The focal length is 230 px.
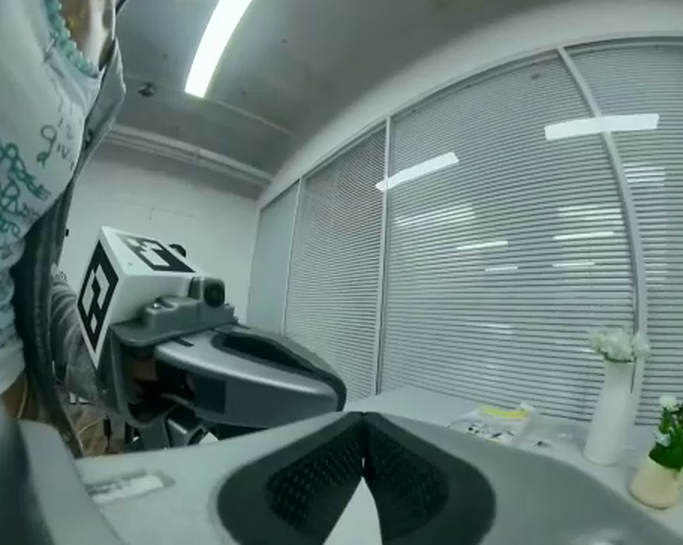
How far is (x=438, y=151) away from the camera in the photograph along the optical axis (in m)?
1.107

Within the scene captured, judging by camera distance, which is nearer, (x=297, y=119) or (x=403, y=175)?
(x=403, y=175)

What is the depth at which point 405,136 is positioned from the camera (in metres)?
1.316

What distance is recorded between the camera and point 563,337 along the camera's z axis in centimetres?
54.4

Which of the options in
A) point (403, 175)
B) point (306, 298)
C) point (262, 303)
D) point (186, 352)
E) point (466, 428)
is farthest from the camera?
point (262, 303)

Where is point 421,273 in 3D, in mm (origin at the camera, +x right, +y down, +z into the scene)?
(391, -1, 1061)

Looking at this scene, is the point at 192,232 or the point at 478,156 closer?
the point at 478,156

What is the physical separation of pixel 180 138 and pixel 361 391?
3.489m

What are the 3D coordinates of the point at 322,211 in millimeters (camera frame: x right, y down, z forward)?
(-156, -498, 1848)

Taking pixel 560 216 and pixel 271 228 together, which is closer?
pixel 560 216

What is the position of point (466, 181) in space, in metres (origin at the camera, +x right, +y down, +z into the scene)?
(0.583, -0.447, 0.954)

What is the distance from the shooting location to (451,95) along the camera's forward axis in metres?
1.094

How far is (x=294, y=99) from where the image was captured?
2500 millimetres

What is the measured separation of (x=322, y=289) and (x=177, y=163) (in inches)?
110.54

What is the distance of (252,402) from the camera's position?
0.094m

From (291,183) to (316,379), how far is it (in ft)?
8.380

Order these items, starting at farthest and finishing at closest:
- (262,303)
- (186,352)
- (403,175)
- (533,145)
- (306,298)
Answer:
(262,303) → (306,298) → (403,175) → (533,145) → (186,352)

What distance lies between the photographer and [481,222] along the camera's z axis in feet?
2.858

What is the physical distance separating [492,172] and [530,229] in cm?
33.1

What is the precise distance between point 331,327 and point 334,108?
2122mm

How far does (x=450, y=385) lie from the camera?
83.0cm

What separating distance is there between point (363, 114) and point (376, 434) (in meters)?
2.106

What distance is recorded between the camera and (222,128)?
269.7cm
